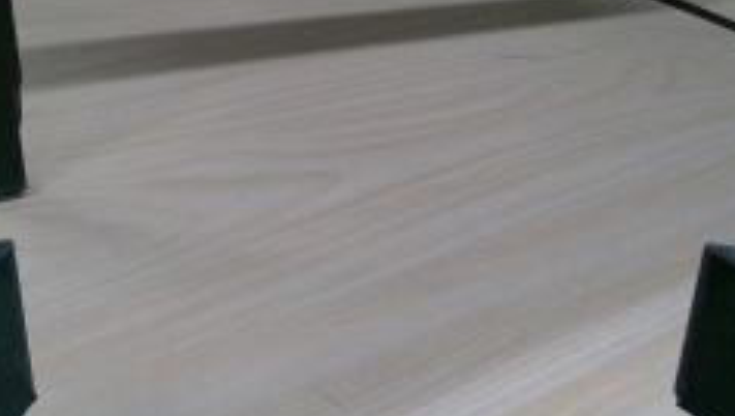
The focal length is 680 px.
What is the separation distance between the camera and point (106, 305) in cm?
16.9

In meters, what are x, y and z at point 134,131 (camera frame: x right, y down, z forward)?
(-0.086, -0.028, 0.242)

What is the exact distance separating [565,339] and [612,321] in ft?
0.063

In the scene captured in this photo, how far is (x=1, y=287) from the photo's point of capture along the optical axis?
0.081 meters

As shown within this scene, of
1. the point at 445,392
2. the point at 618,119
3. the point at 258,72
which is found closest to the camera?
the point at 445,392

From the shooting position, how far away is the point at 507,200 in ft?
0.811

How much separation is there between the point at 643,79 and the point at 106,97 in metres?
0.268

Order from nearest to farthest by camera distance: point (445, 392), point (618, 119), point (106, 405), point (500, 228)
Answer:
1. point (106, 405)
2. point (445, 392)
3. point (500, 228)
4. point (618, 119)

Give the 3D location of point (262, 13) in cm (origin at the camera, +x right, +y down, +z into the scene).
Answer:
(-5.7, -10.4, 36.0)

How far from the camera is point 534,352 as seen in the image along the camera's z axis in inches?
7.30

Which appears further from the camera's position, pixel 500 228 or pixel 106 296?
pixel 500 228

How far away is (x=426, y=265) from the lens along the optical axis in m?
0.208

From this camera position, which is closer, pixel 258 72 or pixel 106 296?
pixel 106 296

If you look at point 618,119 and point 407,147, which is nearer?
point 407,147

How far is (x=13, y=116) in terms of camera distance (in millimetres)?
182

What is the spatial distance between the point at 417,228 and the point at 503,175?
0.054 m

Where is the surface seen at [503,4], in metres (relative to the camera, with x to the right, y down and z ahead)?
(0.084, -0.127, 0.438)

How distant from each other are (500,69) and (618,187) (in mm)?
104

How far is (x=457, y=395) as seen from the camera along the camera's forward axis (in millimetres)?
168

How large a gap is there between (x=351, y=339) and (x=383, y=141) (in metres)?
0.109

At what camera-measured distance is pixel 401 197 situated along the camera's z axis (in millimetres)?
236

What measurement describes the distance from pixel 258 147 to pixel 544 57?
0.189 meters

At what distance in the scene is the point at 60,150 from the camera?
22.3 centimetres
